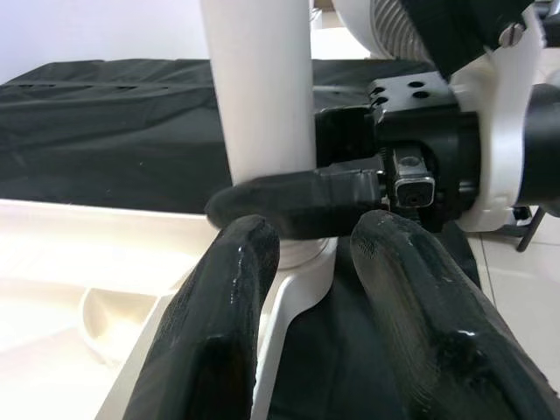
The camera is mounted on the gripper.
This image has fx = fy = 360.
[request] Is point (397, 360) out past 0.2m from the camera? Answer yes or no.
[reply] no
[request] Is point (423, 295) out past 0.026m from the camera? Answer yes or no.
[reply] yes
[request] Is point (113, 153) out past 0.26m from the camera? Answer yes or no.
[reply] yes
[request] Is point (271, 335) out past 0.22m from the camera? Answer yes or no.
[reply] no
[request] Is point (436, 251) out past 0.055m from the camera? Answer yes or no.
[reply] yes
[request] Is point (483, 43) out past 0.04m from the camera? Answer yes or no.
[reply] yes
